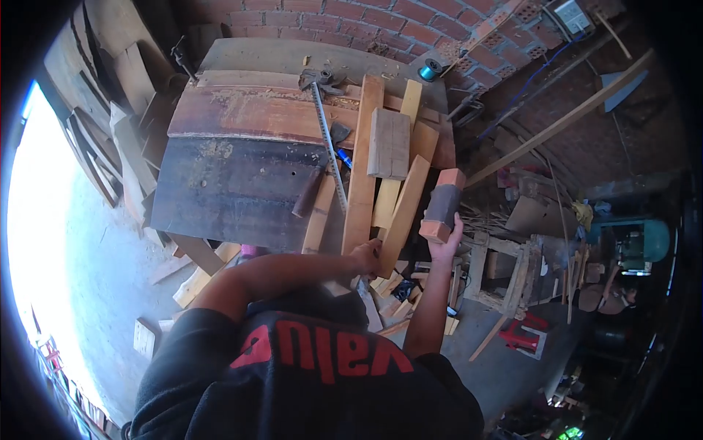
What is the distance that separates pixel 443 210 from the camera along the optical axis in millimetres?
471

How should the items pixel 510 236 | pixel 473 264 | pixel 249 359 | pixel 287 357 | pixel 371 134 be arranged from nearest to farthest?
pixel 249 359
pixel 287 357
pixel 371 134
pixel 510 236
pixel 473 264

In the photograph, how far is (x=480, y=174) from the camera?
3.785 ft

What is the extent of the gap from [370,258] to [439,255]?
16.6 cm

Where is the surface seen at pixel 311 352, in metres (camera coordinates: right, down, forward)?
(-0.041, 0.134, 0.199)

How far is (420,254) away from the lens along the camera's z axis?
0.606m

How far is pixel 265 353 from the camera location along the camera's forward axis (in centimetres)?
16.0

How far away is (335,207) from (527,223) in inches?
55.92

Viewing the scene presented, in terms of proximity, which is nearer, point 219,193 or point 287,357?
point 287,357

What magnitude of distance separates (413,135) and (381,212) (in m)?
0.244

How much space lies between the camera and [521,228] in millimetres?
1240

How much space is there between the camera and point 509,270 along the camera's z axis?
1275mm

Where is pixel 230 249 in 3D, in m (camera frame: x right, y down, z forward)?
(-0.699, 0.165, 1.158)

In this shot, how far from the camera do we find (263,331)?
7.50 inches

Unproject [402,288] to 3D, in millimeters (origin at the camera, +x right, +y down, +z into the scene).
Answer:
(321, 427, 1355)

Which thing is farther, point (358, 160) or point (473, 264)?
point (473, 264)

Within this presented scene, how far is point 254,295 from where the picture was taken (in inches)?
11.34

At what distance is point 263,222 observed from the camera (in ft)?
1.748

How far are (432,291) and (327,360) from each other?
1.070 feet

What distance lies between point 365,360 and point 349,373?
0.096 ft

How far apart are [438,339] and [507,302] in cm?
103.4

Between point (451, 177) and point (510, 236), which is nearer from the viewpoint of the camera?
point (451, 177)

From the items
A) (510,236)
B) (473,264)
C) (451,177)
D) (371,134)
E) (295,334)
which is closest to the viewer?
(295,334)
